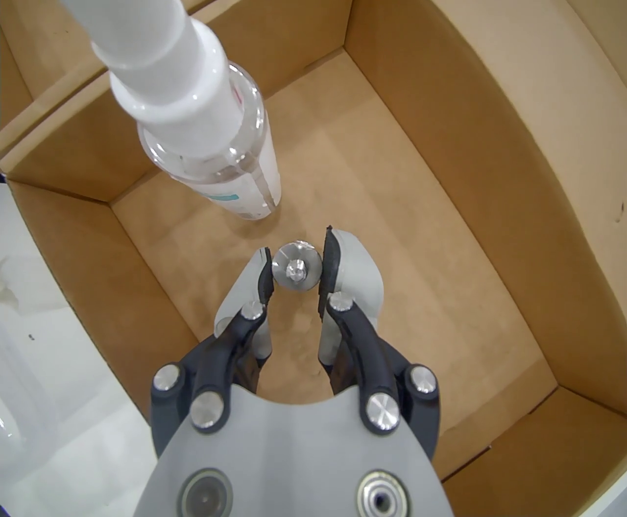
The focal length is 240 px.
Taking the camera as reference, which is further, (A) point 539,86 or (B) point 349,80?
(B) point 349,80

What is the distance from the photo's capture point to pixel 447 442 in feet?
0.535

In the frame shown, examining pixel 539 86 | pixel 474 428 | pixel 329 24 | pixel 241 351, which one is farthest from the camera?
pixel 474 428

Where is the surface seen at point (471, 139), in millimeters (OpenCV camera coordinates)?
(93, -60, 126)

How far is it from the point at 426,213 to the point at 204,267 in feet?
0.528

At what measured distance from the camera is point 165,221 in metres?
0.160

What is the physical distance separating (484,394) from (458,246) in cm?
11.4

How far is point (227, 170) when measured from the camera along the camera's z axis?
0.239 feet

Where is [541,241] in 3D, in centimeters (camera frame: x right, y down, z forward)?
(13.3, -0.3, 12.3)

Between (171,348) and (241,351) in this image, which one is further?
(171,348)

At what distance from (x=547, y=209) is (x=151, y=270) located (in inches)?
9.43

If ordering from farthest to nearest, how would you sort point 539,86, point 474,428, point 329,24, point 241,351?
point 474,428 > point 329,24 > point 539,86 > point 241,351

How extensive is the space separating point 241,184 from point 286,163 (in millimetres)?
85

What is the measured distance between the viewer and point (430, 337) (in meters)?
0.164

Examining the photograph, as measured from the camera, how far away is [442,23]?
0.335ft

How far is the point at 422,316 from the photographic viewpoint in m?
0.164

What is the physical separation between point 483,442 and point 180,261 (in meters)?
0.265

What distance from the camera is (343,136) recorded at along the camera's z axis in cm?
16.4

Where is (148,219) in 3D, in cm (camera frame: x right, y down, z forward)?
(-11.0, -1.9, 16.0)

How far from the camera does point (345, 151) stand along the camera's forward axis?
0.163 metres

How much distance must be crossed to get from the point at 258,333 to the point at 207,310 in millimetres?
90

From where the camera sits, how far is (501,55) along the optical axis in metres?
0.104
